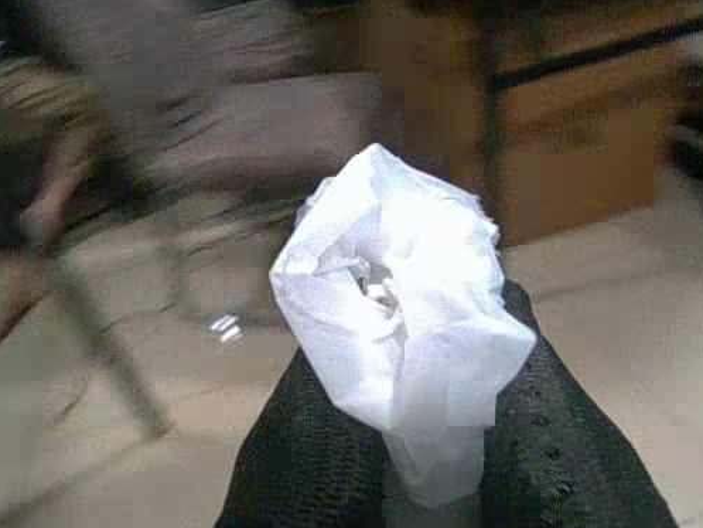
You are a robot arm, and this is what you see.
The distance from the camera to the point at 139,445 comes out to 104.2 centimetres.
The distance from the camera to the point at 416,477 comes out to 6.5 centimetres.
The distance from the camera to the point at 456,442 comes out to 6.4 centimetres.
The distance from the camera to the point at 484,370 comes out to 6.2 centimetres.
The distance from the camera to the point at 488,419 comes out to 6.4 centimetres.
